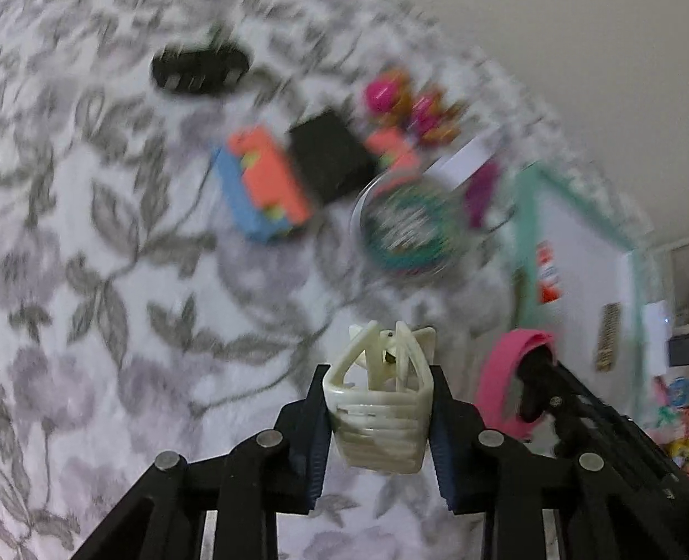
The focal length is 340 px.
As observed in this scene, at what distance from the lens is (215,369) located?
17.3cm

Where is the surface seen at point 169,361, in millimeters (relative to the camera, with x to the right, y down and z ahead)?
(-97, 43, 165)

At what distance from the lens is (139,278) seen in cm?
16.9

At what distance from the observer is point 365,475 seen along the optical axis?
0.184m

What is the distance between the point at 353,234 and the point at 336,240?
0.028 m

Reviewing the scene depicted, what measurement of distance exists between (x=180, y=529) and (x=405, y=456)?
0.071 meters

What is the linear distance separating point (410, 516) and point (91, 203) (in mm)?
288

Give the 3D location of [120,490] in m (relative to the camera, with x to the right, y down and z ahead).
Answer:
(-0.130, 0.115, 0.132)

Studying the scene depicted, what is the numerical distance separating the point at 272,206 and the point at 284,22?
213 mm

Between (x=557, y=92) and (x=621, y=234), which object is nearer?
(x=621, y=234)

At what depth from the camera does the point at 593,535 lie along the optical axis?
37 millimetres

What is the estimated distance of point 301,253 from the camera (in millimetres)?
206

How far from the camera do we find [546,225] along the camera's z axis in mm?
297

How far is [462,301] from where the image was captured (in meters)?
0.239

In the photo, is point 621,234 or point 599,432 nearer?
point 599,432

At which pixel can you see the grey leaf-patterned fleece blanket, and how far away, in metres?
[100,251], 0.163 metres

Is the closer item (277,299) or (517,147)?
(277,299)

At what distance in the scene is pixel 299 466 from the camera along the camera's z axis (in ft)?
0.237
